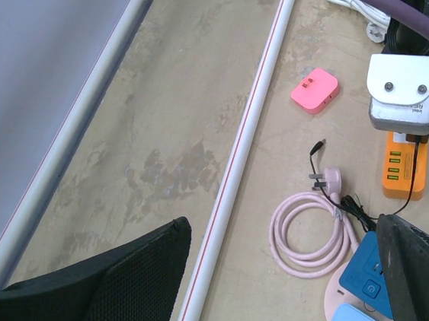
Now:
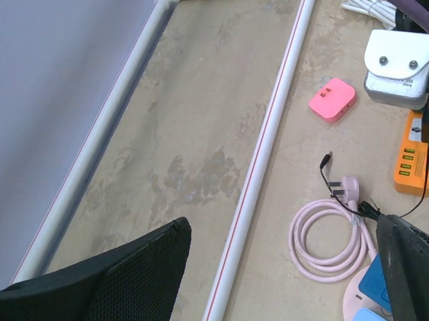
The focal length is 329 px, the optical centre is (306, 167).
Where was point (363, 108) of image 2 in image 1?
[347, 99]
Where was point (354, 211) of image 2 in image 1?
[337, 203]
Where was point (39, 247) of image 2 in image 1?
[5, 246]
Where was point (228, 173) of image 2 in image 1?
[207, 167]
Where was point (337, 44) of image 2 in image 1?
[320, 34]
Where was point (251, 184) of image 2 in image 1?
[231, 177]
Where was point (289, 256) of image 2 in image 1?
[270, 252]
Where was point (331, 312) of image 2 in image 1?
[312, 308]
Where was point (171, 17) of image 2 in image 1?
[149, 7]
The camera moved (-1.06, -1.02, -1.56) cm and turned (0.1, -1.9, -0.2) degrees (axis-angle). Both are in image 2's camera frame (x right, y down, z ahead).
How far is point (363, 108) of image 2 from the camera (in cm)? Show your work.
In image 1: (347, 99)
Lens distortion: small
Corrected for the turn = (347, 99) rotated by (-0.1, 1.9, 0.2) degrees = (358, 99)
Disparity in y = 99 − 108 = -9 px, too small to triangulate
Estimated depth ≈ 49.9 cm
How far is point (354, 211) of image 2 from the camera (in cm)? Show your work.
In image 1: (337, 203)
Lens distortion: small
Corrected for the turn = (337, 203) rotated by (-0.1, 1.9, 0.2) degrees = (348, 204)
Disparity in y = 204 − 211 = -7 px, too small to triangulate
Estimated depth ≈ 41.2 cm
